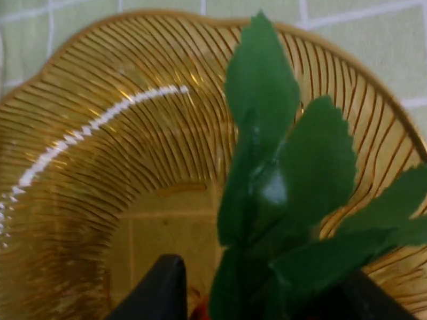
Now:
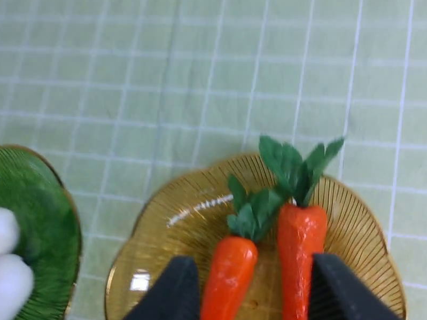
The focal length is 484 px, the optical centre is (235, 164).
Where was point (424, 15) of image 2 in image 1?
out of view
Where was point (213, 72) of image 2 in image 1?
out of view
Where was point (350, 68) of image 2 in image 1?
out of view
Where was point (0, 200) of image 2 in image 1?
out of view
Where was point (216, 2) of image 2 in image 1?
out of view
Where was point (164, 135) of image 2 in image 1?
[4, 32]
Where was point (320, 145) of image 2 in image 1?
out of view
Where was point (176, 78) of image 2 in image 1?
out of view
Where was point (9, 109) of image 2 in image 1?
out of view
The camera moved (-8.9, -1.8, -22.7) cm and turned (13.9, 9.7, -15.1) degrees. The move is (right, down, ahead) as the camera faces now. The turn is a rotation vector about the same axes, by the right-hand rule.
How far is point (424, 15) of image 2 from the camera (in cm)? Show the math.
In image 1: out of view, so can't triangulate
Estimated depth ≈ 46.4 cm
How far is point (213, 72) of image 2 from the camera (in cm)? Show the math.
In image 1: out of view, so can't triangulate
Estimated depth ≈ 50.0 cm
